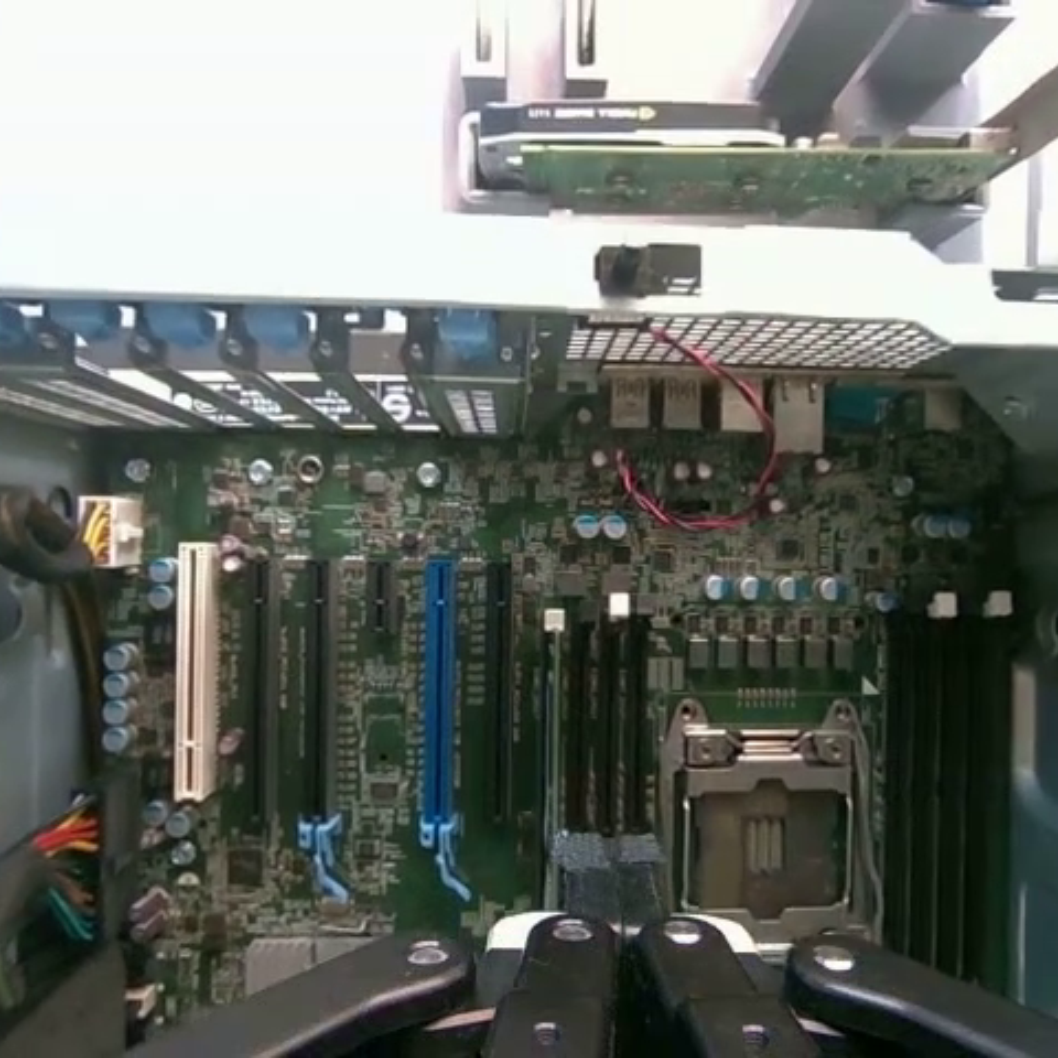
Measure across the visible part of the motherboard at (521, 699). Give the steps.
True size ≈ 27.4 cm
Opposite edges: (110, 731), (885, 672)
Size in pixels = √((885 − 110)² + (731 − 672)²) = 777 px
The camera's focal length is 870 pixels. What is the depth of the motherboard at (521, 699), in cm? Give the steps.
Distance from the camera = focal length × true size / size in pixels = 870 × 27.4 / 777 = 30.7 cm
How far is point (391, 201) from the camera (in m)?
0.31
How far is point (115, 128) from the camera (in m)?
0.31
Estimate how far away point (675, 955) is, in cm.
9.5
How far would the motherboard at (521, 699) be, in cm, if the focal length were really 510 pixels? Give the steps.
Distance from the camera = focal length × true size / size in pixels = 510 × 27.4 / 777 = 18.0 cm
